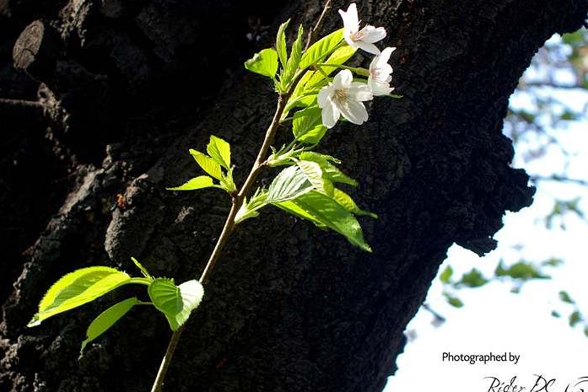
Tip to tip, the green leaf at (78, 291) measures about 2.3 inches.
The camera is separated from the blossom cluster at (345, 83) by 15.2 inches.
